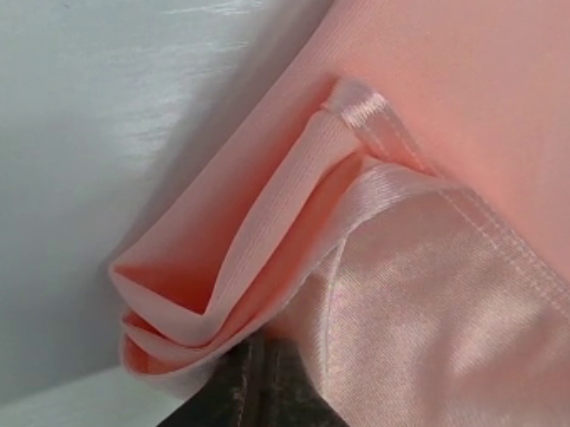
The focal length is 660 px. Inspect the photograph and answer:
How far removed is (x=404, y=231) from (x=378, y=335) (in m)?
0.03

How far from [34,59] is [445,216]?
0.10 meters

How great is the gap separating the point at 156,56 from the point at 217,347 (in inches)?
2.33

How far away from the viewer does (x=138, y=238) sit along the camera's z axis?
13.5 cm

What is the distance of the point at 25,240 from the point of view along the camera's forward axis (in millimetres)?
125

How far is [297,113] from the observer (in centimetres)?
13.5

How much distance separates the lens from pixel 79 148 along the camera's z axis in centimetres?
12.3

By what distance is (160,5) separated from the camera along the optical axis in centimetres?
11.9

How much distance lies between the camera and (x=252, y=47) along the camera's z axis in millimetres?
129

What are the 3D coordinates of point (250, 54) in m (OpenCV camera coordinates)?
(-0.007, -0.030, 0.130)

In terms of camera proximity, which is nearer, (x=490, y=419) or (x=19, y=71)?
(x=19, y=71)

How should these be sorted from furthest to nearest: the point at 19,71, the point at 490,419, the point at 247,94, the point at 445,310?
the point at 490,419, the point at 445,310, the point at 247,94, the point at 19,71

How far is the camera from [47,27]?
11.2 cm

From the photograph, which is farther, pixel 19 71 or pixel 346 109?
pixel 346 109

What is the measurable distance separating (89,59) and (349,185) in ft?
0.19

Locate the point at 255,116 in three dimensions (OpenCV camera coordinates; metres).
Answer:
(-0.006, -0.019, 0.134)

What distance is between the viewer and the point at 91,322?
0.14 meters

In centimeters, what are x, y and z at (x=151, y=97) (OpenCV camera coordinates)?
(-2.5, -2.1, 12.5)

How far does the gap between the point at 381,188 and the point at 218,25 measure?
47mm

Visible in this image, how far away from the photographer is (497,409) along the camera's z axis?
20.6 centimetres

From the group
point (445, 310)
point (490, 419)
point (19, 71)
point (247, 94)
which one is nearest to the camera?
point (19, 71)

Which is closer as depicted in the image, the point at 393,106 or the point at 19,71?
the point at 19,71

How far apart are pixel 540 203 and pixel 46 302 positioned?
5.05 inches
